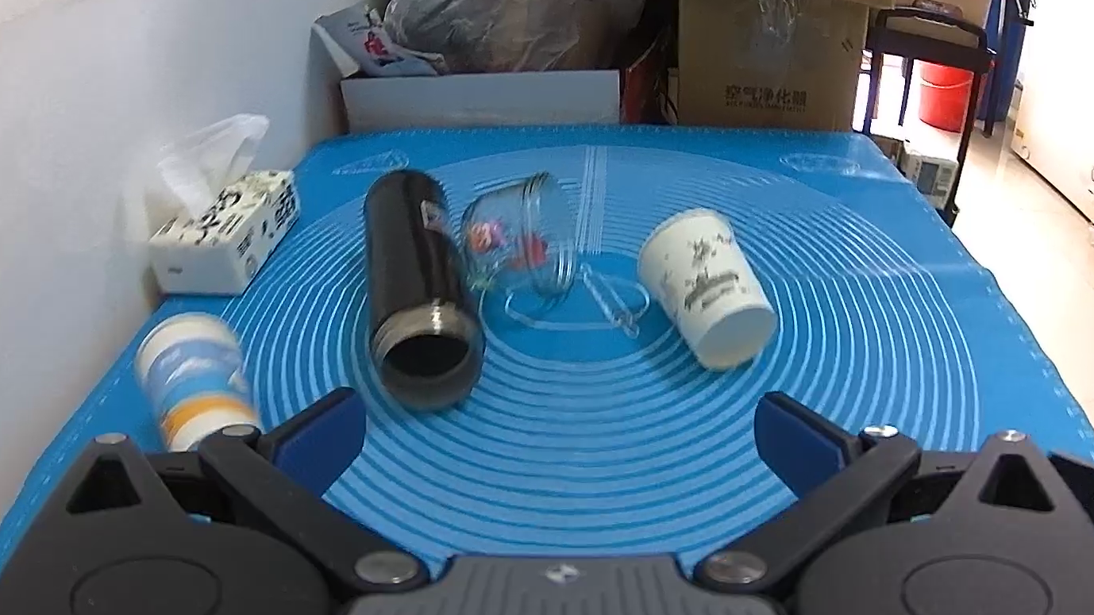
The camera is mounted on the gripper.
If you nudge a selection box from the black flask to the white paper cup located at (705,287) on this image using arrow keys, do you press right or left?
right

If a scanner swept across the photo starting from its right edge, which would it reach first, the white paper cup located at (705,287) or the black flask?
the white paper cup

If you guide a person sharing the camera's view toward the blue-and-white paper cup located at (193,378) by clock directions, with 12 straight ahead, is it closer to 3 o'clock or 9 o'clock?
9 o'clock

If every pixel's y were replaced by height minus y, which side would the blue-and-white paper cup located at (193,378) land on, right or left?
left

